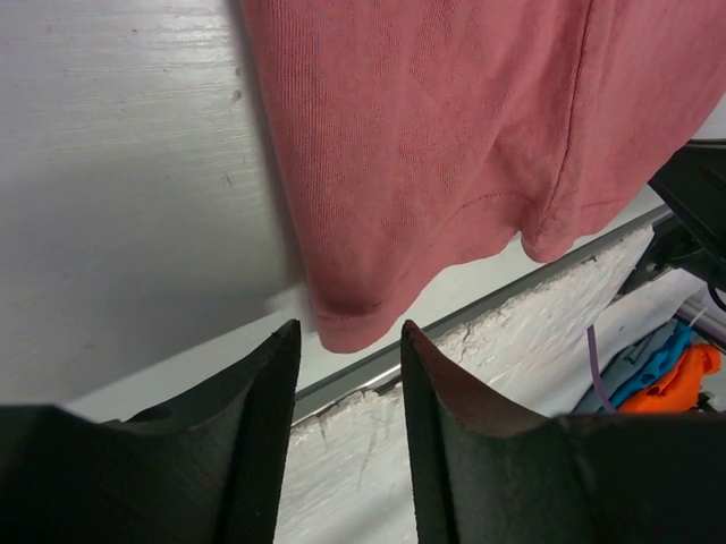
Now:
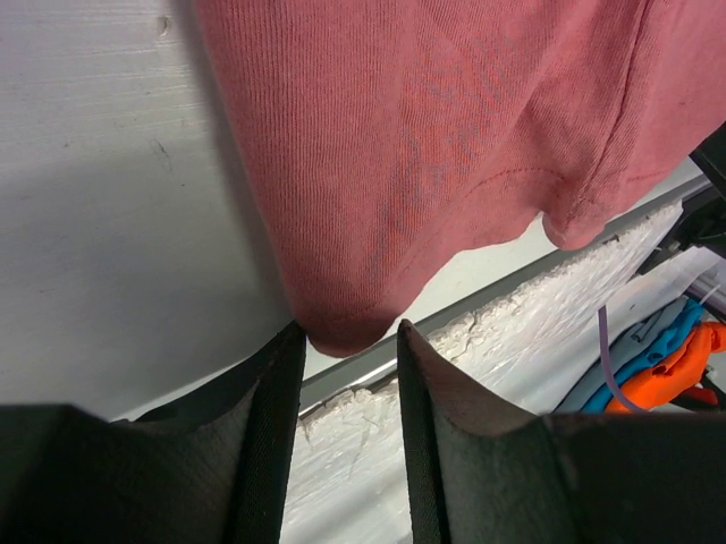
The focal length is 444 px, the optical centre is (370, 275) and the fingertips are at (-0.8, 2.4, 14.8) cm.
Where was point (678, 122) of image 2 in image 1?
[631, 156]
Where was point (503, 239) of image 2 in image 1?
[486, 254]
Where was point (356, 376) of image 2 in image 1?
[365, 379]
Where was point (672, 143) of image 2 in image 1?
[628, 173]
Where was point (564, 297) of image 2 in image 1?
[549, 313]
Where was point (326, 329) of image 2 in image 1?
[339, 326]
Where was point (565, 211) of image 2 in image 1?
[534, 227]
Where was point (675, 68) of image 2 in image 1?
[619, 113]
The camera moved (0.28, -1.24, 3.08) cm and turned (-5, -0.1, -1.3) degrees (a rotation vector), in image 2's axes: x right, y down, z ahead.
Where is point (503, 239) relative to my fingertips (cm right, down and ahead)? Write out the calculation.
In image 1: (486, 254)
Lens distortion: small
With the camera's turn undone = (486, 254) rotated by (5, 0.1, 1.3) degrees = (489, 218)
Disparity in y = 218 − 239 = -21 px
Pixels from centre = 218 − 275 = -57 px
Depth = (focal length × move down − pixels from centre × move ahead) ÷ disparity = (444 × (-1.24) − (-57) × 3.08) ÷ (-21) = (-550.56 − (-175.56)) ÷ (-21) = -375 ÷ (-21) = 17.9 cm
Right of the camera = (x − centre x) × depth ÷ focal length = (503 − 370) × 17.9 ÷ 444 = 5.4 cm
Down from the camera = (y − centre y) × depth ÷ focal length = (239 − 275) × 17.9 ÷ 444 = -1.5 cm
Offset = (right, down, depth) − fingertips = (5.4, -1.5, 17.9) − (-0.8, 2.4, 14.8) = (6.2, -3.9, 3.1) cm
Is that point where the fingertips would close? no
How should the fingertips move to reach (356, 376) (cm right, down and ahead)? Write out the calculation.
In image 1: (365, 379)
Lens distortion: small
With the camera's turn undone = (365, 379) rotated by (5, 0.1, 1.3) degrees = (364, 339)
Disparity in y = 339 − 376 = -37 px
Pixels from centre = 339 − 275 = 64 px
Depth = (focal length × move down − pixels from centre × move ahead) ÷ disparity = (444 × (-1.24) − 64 × 3.08) ÷ (-37) = (-550.56 − 197.12) ÷ (-37) = -747.68 ÷ (-37) = 20.2 cm
Right of the camera = (x − centre x) × depth ÷ focal length = (356 − 370) × 20.2 ÷ 444 = -0.6 cm
Down from the camera = (y − centre y) × depth ÷ focal length = (376 − 275) × 20.2 ÷ 444 = 4.6 cm
Offset = (right, down, depth) − fingertips = (-0.6, 4.6, 20.2) − (-0.8, 2.4, 14.8) = (0.2, 2.2, 5.4) cm
Is that point where the fingertips would close? no
